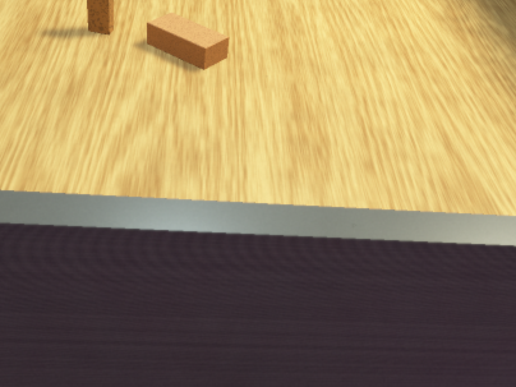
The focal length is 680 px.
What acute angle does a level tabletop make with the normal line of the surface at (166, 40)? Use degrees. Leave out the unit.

1

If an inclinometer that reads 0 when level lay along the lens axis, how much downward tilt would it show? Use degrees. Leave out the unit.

39

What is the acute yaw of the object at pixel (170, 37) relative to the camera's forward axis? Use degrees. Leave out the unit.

60

